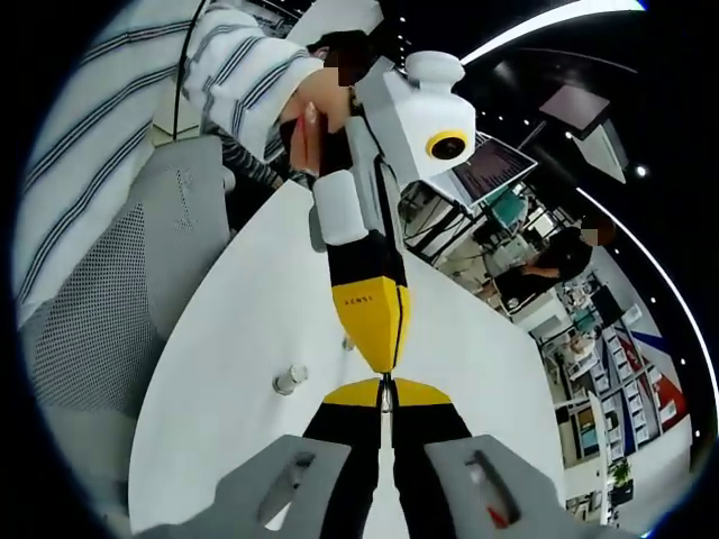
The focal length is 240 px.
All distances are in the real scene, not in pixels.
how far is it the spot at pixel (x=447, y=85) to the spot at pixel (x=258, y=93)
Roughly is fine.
12 cm or so.
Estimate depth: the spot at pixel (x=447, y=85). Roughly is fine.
That's 10 cm.
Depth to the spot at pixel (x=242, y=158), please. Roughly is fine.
67 cm, roughly.
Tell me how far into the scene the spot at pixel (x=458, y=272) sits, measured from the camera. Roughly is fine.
Approximately 263 cm.
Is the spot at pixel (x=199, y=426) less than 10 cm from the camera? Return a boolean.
False
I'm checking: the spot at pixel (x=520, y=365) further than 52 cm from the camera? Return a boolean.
True
